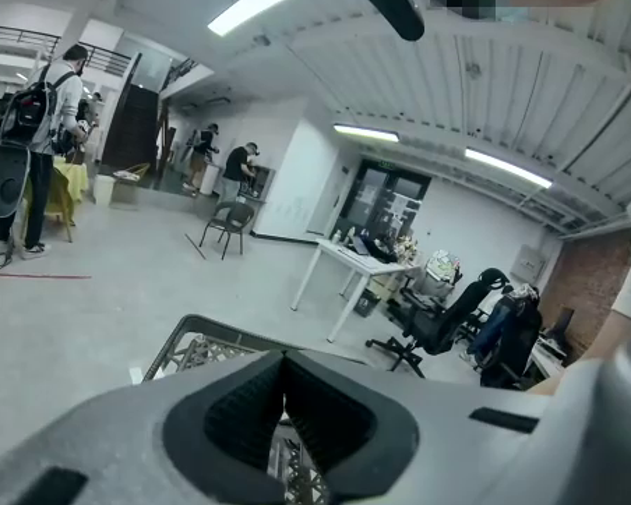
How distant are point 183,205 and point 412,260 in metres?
4.339

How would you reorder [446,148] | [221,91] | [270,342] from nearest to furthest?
[270,342] < [446,148] < [221,91]

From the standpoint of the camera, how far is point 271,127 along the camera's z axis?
3.711 metres

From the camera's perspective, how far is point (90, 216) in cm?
168.6

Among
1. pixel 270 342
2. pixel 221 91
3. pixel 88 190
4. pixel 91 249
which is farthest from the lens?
pixel 221 91

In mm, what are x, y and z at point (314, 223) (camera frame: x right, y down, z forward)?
(-9, -666, 4879)

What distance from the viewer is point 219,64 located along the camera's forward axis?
2588mm

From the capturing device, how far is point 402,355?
1.902 meters

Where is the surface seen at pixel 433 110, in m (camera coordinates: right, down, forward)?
(1.720, -1.951, 2.499)

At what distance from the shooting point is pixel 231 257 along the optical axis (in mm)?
2559

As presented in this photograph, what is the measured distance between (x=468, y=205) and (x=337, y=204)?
2889 mm

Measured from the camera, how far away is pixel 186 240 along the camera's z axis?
241.8 centimetres

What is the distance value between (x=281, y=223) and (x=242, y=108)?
117.49 inches

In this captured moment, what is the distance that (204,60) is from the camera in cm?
242.0

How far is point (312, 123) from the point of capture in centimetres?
360.3

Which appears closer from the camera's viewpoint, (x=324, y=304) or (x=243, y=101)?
(x=324, y=304)

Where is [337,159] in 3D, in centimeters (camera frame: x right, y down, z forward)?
(51.3, -203.9, 444.6)

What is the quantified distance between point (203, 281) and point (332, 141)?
3802mm

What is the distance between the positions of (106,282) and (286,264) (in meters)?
2.378

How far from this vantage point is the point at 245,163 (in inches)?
127.24

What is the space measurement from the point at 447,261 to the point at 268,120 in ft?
13.311

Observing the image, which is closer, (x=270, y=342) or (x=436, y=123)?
(x=270, y=342)

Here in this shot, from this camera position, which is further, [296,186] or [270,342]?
[296,186]
